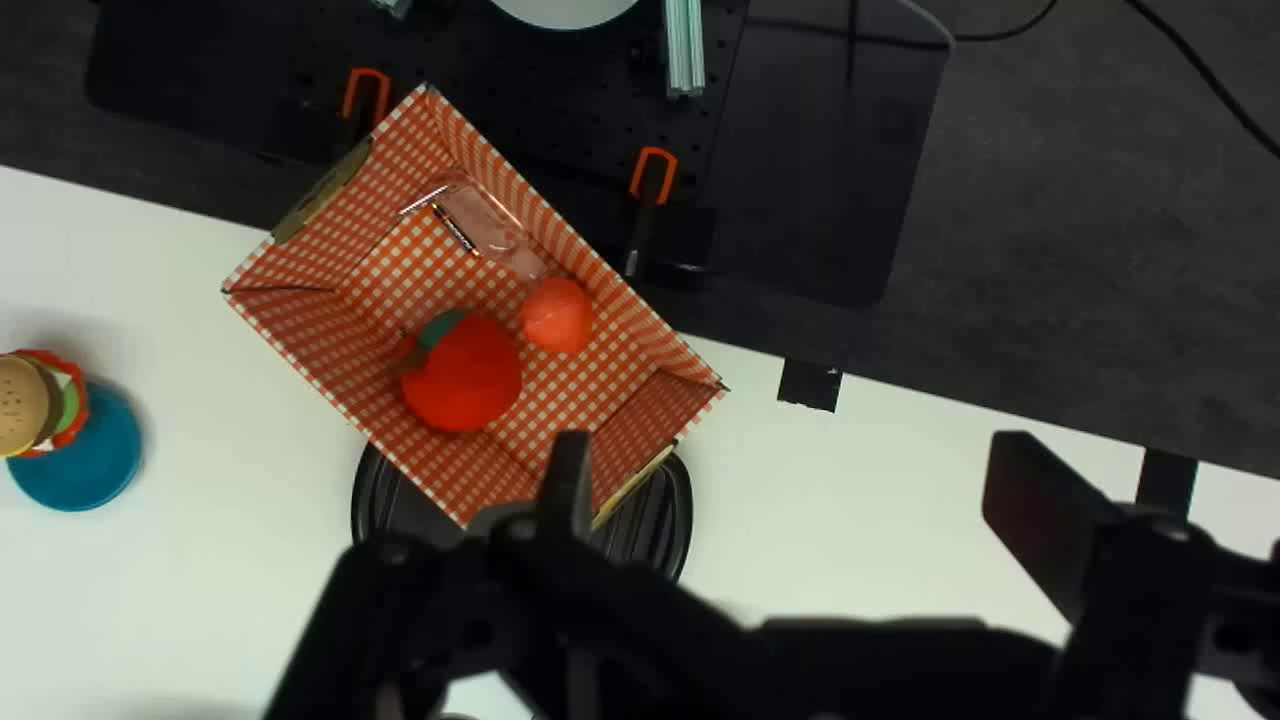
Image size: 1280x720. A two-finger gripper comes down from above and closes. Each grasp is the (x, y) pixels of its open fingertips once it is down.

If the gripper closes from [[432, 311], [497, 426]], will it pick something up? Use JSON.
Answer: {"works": true}

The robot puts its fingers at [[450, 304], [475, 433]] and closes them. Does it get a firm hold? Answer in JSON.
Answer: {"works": true}

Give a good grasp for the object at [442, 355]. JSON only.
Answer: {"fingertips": [[428, 313], [496, 427]]}

